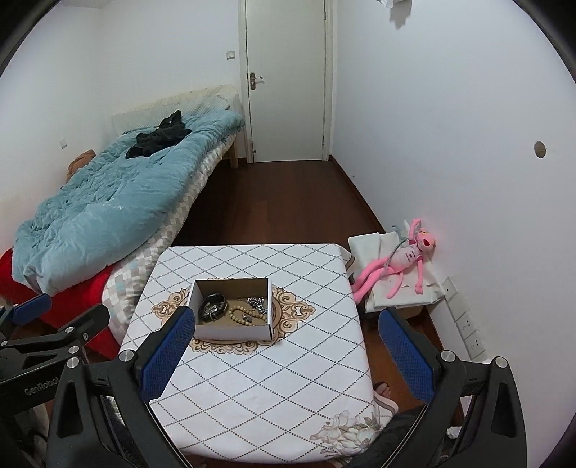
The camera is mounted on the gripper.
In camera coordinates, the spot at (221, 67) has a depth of 1.64 m.
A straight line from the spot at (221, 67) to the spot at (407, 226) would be 2.21 m long.
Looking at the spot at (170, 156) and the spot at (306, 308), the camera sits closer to the spot at (306, 308).
